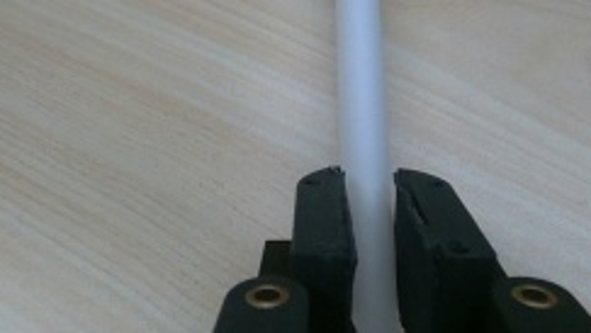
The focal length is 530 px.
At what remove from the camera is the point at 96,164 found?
14.3 centimetres

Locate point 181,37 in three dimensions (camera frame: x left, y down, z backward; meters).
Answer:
(0.034, -0.038, -0.160)

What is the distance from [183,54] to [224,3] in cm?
2.2

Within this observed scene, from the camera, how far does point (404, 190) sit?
3.68 inches

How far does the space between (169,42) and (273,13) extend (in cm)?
3.2

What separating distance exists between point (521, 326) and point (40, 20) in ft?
0.53

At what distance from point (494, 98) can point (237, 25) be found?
3.07 inches

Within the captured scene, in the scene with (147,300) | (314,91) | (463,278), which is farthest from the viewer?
(314,91)

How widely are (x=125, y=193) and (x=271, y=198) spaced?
0.124 ft

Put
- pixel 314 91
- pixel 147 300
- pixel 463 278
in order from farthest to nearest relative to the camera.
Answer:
pixel 314 91 → pixel 147 300 → pixel 463 278

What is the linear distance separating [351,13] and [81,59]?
8.1 centimetres

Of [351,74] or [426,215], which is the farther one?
[351,74]

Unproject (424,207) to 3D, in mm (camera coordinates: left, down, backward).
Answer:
(-21, 7, -86)

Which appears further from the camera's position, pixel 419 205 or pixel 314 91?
pixel 314 91

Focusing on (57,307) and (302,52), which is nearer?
(57,307)

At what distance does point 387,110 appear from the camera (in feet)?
0.46

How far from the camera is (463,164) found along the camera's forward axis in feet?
0.44

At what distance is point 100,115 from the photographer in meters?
0.15

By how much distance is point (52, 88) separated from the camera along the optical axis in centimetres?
15.5

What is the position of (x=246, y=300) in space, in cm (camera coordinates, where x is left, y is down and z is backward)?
(0.6, 1.8, -7.0)

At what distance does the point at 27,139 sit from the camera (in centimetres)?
14.8

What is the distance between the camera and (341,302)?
0.08m

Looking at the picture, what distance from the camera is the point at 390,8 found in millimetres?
160
